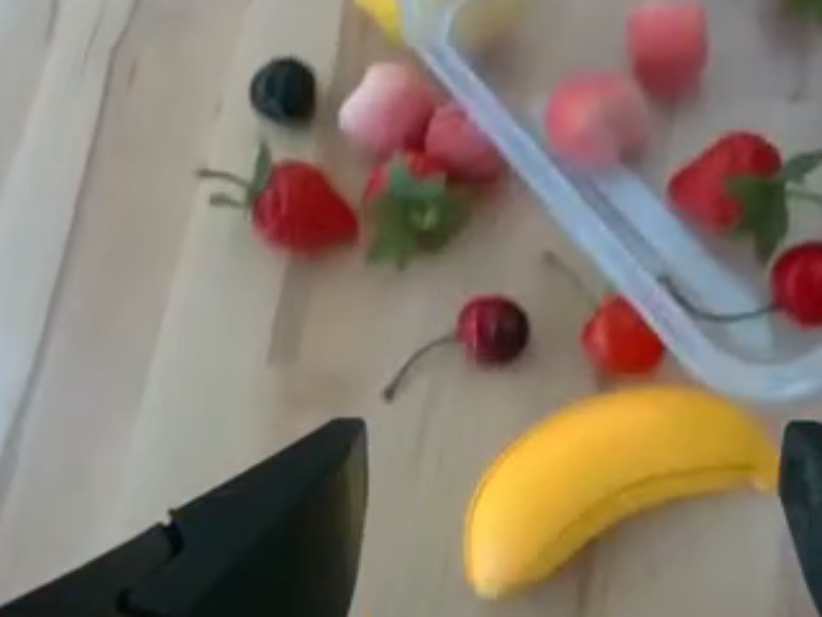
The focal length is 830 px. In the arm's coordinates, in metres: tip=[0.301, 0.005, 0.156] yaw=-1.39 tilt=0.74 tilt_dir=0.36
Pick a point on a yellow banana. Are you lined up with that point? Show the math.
Yellow banana: at (608, 469)
Where the gripper would land if lowered vertically: (616, 559)
Offset right in the picture ≈ 0.000 m
Offset up in the picture ≈ 0.021 m
Picture right, in the arm's axes = (cos(yaw), sin(yaw)) = (cos(-1.39), sin(-1.39)) = (0.180, -0.984)
Picture up, in the arm's axes = (-sin(yaw), cos(yaw)) = (0.984, 0.180)
Move = offset right * picture right + offset up * picture up = 0.000 * (0.180, -0.984) + 0.021 * (0.984, 0.180) = (0.021, 0.004) m
Target = tip + move = (0.301, 0.005) + (0.021, 0.004) = (0.322, 0.009) m
Distance to move = sqrt(0.021^2 + 0.004^2) = 0.021 m
Lined up (within 0.02 m)? 0.021 >= 0.02, so no
